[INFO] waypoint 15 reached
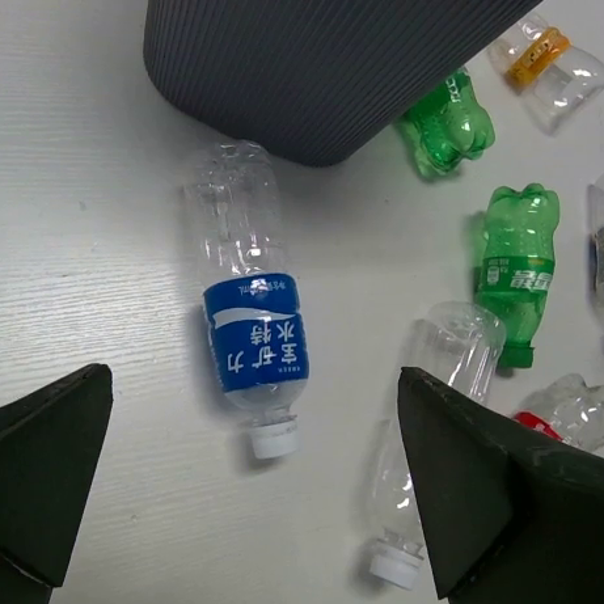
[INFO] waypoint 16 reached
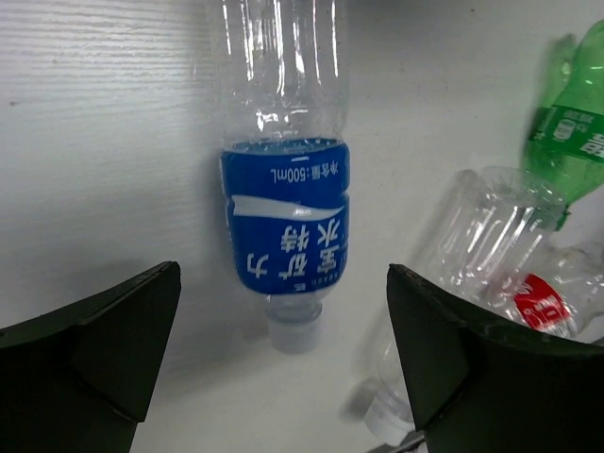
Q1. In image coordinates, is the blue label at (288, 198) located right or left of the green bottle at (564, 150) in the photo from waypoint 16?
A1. left

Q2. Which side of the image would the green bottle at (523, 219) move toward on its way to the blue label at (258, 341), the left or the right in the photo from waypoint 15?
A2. left

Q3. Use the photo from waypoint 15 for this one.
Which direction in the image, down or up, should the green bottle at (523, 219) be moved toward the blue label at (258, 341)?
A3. down

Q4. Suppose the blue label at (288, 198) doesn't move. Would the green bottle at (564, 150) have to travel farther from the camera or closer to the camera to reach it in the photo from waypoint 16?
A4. closer

